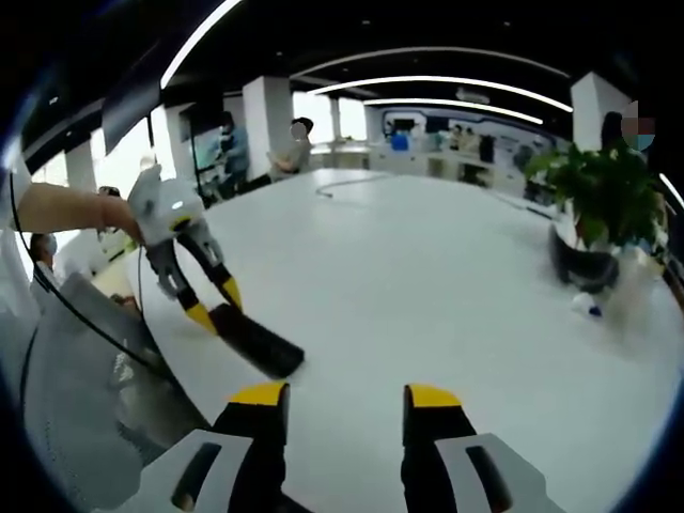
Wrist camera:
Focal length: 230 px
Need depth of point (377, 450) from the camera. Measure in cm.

Roughly 13.6 centimetres.

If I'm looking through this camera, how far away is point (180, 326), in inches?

10.0 inches.

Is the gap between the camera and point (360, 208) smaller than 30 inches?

yes

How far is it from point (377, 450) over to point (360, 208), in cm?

It's about 54.6 centimetres.

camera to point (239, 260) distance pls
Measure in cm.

That's 39.7 centimetres.

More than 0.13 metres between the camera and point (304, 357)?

yes

